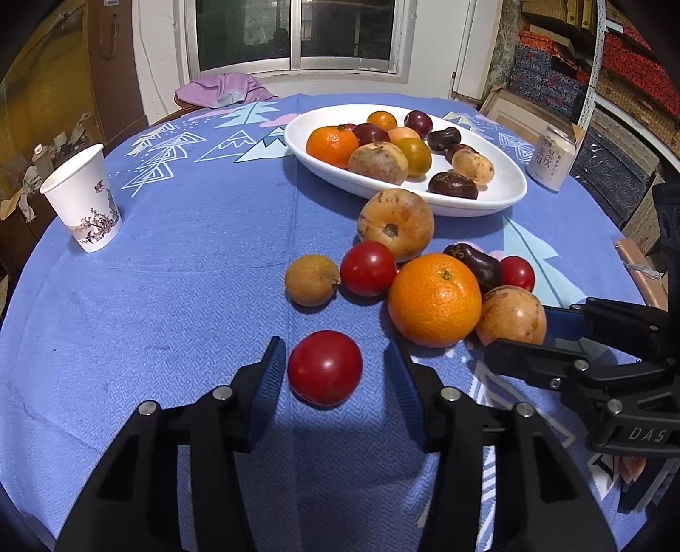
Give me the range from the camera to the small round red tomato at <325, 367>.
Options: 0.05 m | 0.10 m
0.10 m
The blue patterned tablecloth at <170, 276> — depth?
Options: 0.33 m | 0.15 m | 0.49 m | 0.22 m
0.15 m
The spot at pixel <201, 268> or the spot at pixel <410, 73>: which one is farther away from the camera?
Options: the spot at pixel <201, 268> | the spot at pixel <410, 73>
the spot at pixel <410, 73>
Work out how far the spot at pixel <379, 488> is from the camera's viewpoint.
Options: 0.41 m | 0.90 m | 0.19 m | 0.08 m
0.08 m
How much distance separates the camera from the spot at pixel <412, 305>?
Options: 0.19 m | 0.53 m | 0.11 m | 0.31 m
0.11 m
